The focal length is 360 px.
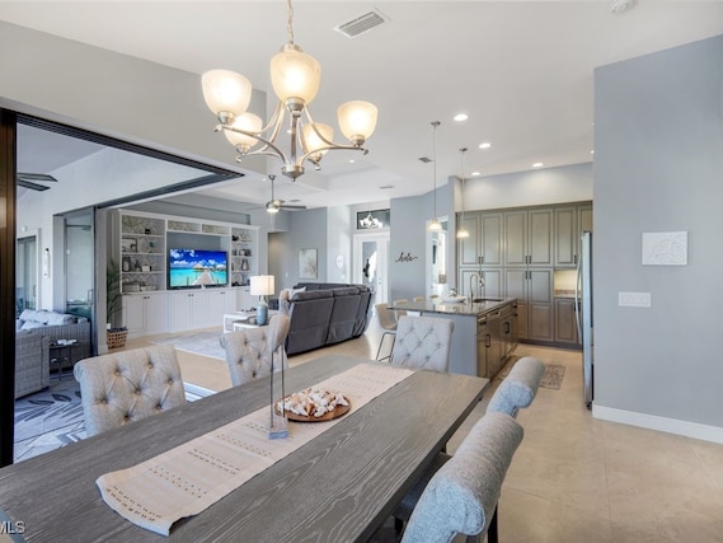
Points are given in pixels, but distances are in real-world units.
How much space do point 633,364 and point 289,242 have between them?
926 centimetres

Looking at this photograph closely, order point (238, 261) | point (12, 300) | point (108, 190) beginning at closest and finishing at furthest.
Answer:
1. point (12, 300)
2. point (108, 190)
3. point (238, 261)

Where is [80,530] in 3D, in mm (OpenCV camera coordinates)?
(-670, 617, 836)

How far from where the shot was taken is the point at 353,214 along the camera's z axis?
10.5 meters

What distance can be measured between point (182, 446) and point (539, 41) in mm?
3403

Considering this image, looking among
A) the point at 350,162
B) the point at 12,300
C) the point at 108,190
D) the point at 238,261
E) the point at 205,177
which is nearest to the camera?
the point at 12,300

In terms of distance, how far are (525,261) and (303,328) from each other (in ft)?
12.8

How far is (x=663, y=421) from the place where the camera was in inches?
122

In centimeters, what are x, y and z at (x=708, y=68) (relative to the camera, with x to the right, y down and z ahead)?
(265, -156, 293)

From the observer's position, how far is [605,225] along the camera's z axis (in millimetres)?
3313

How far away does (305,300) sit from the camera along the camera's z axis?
5.29 meters

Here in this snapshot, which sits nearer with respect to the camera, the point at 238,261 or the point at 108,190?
the point at 108,190

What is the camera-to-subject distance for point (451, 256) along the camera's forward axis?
269 inches

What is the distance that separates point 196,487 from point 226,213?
28.4 ft

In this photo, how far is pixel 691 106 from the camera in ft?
9.83

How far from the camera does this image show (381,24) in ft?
8.09

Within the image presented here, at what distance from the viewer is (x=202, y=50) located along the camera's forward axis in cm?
266

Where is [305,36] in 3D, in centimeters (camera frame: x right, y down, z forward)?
(-40, -164, 253)

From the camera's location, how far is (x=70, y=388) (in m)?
4.11

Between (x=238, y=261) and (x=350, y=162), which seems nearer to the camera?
(x=350, y=162)

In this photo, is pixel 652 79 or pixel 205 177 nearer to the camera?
pixel 652 79

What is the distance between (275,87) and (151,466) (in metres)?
1.59

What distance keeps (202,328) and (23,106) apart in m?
6.50
